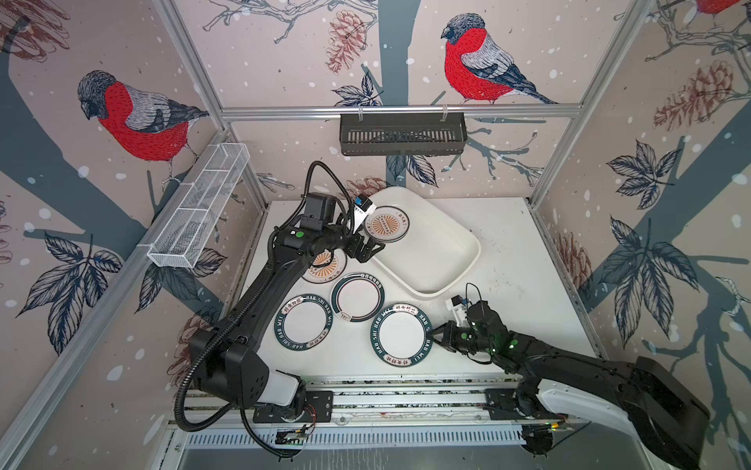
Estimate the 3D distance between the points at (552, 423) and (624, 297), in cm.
39.4
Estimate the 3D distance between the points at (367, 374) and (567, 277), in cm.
79.5
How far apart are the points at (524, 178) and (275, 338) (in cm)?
111.3
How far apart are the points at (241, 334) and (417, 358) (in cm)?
50.7
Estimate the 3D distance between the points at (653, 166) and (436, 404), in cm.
80.8
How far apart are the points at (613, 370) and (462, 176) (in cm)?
84.3
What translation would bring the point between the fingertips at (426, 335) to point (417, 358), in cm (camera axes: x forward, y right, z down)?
-4.2, -3.1, 4.9
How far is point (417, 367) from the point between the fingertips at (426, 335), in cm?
9.1
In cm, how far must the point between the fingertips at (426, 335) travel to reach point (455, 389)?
15.9
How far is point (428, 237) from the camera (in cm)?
109.6
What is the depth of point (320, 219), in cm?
60.3
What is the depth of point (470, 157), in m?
1.122
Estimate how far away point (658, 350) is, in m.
0.700
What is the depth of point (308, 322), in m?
0.901
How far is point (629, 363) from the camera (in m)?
0.474
